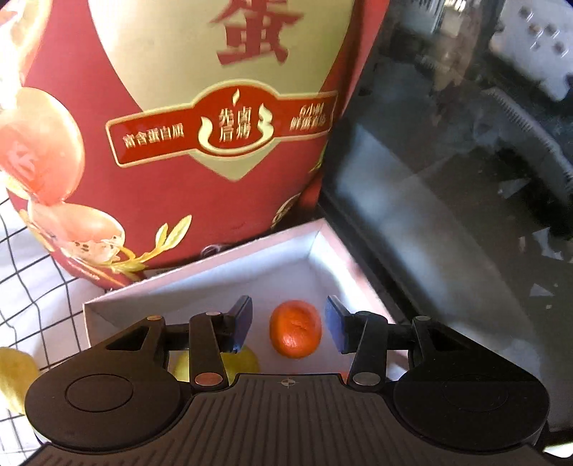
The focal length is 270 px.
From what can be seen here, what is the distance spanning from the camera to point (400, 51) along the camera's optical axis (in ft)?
0.569

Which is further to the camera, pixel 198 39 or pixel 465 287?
pixel 465 287

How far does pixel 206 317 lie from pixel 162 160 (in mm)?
75

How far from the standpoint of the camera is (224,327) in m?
0.097

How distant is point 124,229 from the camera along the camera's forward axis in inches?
5.43

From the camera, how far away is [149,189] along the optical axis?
0.408 ft

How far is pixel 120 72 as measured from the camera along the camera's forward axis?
0.245ft

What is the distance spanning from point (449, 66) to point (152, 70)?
0.657 feet

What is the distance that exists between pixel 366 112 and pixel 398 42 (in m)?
0.074

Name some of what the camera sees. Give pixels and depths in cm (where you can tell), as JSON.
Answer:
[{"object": "small orange mandarin", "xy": [295, 329]}, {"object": "yellow fruit", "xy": [14, 376]}, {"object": "white box", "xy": [201, 284], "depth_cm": 18.7}, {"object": "dark glass-sided case", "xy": [466, 172]}, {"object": "checked cloth", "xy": [33, 279]}]

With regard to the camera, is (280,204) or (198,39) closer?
(198,39)

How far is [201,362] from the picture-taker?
0.067 m

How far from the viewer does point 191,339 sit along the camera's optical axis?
80 mm

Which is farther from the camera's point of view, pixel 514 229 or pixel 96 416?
pixel 514 229

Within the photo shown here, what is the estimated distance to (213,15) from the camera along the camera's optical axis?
72 millimetres

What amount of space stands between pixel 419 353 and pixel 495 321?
126mm

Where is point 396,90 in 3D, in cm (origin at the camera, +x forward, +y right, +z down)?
(20.3, 10.0, -13.2)

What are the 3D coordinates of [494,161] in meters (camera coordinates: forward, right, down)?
(0.148, 0.154, -0.055)
